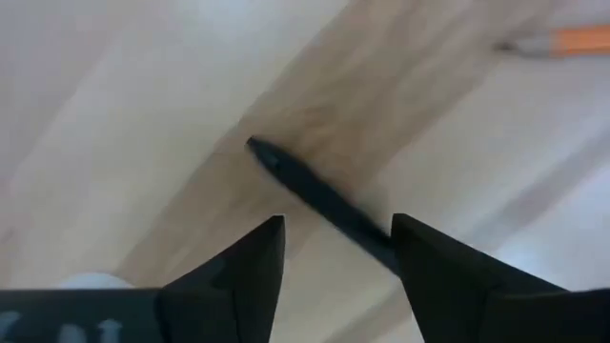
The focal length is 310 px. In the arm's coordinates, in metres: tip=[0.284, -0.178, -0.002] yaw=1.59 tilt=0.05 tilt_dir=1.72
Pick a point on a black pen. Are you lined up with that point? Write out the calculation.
Black pen: pixel (319, 194)
Where the gripper would land: (336, 228)
Error right in the picture ≈ -0.006 m
Error up in the picture ≈ 0.013 m
Picture right, in the arm's axes = (cos(yaw), sin(yaw)) = (cos(1.59), sin(1.59)) = (-0.019, 1.000)
Picture up, in the arm's axes = (-sin(yaw), cos(yaw)) = (-1.000, -0.019)
Move = error right · picture right + error up · picture up = -0.006 · (-0.019, 1.000) + 0.013 · (-1.000, -0.019) = (-0.013, -0.006) m
New position = tip + move = (0.284, -0.178) + (-0.013, -0.006) = (0.271, -0.184) m
Length of the move = √((-0.013)² + (-0.006)²) = 0.014 m
Lined up (within 0.02 m)? 0.014 < 0.02, so yes
